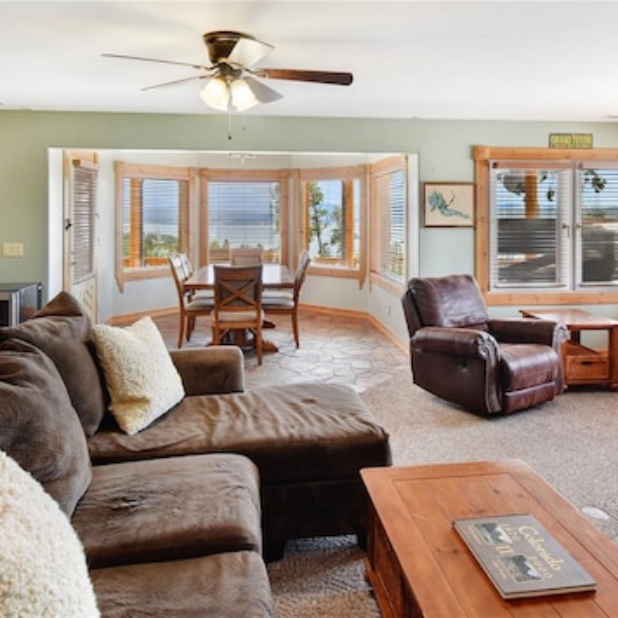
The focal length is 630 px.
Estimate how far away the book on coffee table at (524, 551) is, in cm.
168.9
